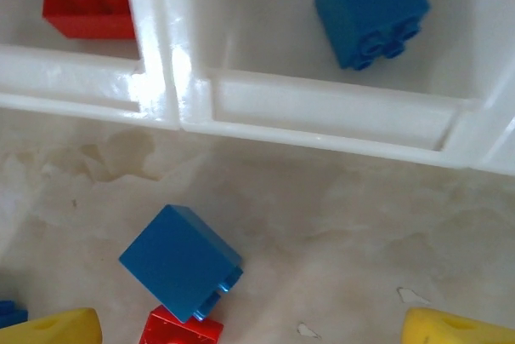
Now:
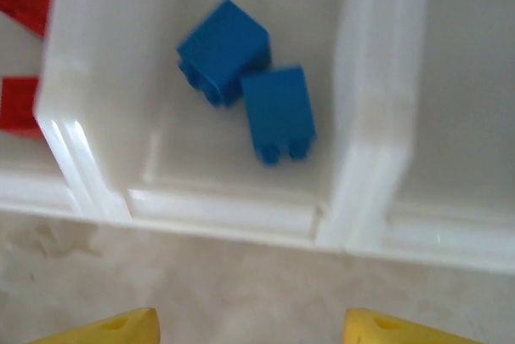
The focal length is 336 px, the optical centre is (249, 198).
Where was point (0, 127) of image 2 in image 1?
[44, 15]
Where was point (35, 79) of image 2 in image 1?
out of view
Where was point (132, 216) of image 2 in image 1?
[214, 116]
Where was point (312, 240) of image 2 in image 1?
[438, 149]
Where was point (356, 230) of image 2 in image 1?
[506, 130]
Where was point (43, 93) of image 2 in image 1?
out of view
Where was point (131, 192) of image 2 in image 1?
[220, 80]
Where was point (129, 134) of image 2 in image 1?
[213, 15]
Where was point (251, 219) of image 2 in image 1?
[367, 118]
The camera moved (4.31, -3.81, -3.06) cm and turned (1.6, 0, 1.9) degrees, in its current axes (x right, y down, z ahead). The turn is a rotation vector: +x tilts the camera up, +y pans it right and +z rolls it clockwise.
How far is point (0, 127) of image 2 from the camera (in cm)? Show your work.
In image 1: (44, 15)
Lens distortion: small
With the camera's turn undone = (44, 15) rotated by (-1.6, 0, -1.9) degrees = (41, 34)
Shift in y = 34 − 127 = -93 px
Pixels from centre = 34 − 198 = -164 px
Depth = (focal length × move down − pixels from centre × move ahead) ÷ shift = (336 × (-3.81) − (-164) × (-3.06)) ÷ (-93) = (-1280.16 − 501.84) ÷ (-93) = -1782 ÷ (-93) = 19.2 cm
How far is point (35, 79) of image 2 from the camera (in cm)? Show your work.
In image 1: out of view, so can't triangulate
Estimated depth ≈ 18.9 cm
